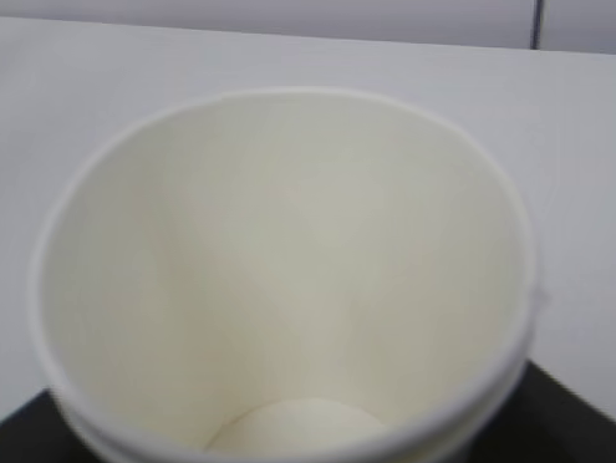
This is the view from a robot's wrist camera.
How far is the surface at (514,54) located from the surface at (24,91)? Use a full sentence.
Answer: The segment joining the surface at (514,54) and the surface at (24,91) has a length of 26.6 centimetres.
Distance from the surface at (431,81) to the surface at (614,355)? Use a full sentence.
Answer: The direct distance between the surface at (614,355) and the surface at (431,81) works out to 17.5 centimetres.
Say the depth of the surface at (24,91). Use a full sentence.
Answer: As far as I can tell, the surface at (24,91) is 33.7 centimetres from the camera.
How far away does the surface at (614,355) sit from the point where this was shot? Use a full sentence.
Answer: The camera depth at the surface at (614,355) is 16.9 centimetres.
Which one is less deep in the scene, the surface at (238,61) or the surface at (515,111)? Use a full sentence.
Answer: In the depth comparison of the surface at (238,61) and the surface at (515,111), the closer one is the surface at (515,111).
The surface at (278,224) — depth? Use a full sentence.
Answer: The camera's distance to the surface at (278,224) comes out to 12.2 centimetres.
Q: distance between the surface at (278,224) and the surface at (515,111)? Use a full sentence.
Answer: The vector from the surface at (278,224) to the surface at (515,111) has a length of 19.0 centimetres.
